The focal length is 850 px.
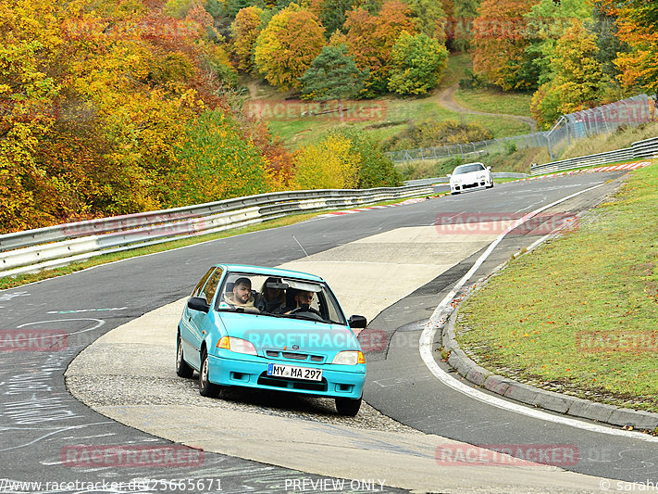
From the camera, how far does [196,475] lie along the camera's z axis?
17.8ft

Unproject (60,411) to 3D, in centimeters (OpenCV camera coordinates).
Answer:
(-244, 149, 771)

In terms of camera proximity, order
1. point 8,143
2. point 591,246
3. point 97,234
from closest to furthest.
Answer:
1. point 591,246
2. point 97,234
3. point 8,143

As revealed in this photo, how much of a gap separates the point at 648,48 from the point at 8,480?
1709 inches

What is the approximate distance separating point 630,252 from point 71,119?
81.5ft

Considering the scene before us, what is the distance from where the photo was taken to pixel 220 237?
2760 cm

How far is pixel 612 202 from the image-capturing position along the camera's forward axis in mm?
24255

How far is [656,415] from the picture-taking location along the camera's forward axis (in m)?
7.85

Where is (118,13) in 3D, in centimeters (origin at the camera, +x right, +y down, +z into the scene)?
(-1511, -1678, 6108)

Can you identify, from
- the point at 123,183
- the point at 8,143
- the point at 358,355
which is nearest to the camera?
the point at 358,355

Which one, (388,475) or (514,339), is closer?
(388,475)

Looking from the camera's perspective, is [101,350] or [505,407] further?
[101,350]

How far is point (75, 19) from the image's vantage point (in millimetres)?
41308

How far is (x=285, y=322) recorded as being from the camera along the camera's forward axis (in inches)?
370

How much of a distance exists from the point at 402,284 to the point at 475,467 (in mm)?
11804

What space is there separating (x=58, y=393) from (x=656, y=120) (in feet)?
181

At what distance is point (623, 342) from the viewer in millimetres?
10630

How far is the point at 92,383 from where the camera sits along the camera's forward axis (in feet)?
30.4

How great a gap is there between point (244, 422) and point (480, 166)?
3749 centimetres

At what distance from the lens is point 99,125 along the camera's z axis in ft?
116

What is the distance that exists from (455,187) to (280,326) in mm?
34550

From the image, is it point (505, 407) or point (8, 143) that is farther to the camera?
point (8, 143)

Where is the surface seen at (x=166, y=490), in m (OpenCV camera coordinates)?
(-0.97, 1.45, 5.04)
